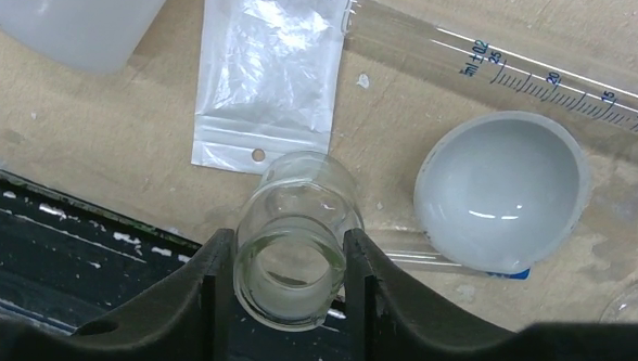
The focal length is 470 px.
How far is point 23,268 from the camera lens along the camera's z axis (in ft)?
0.738

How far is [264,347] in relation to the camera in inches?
9.03

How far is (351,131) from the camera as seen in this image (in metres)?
0.203

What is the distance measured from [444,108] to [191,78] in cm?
10.8

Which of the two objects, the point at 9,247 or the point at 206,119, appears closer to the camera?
the point at 206,119

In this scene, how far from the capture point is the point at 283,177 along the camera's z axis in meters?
0.193

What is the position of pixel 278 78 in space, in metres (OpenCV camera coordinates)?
(-0.017, -0.042, 0.194)

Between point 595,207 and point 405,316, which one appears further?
point 595,207

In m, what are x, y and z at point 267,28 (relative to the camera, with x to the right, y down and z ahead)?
(-0.021, -0.061, 0.189)

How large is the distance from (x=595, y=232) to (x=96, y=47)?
216 mm

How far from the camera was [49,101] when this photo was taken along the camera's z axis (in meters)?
0.205

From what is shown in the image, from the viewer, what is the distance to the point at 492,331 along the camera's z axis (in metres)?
0.072

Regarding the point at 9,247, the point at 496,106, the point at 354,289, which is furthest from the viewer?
the point at 9,247

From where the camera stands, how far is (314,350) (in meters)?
0.229

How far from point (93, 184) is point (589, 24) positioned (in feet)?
0.729

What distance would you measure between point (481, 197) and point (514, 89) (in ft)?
0.151

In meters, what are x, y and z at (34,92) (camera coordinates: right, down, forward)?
(-0.129, -0.040, 0.205)

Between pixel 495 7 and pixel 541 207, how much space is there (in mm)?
81

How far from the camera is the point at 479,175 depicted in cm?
19.1

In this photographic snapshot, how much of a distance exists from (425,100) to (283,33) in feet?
0.212

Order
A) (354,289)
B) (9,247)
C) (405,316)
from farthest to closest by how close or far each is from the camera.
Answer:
(9,247) > (354,289) > (405,316)

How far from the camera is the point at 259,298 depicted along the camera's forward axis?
0.467ft

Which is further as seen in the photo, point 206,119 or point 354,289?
point 206,119
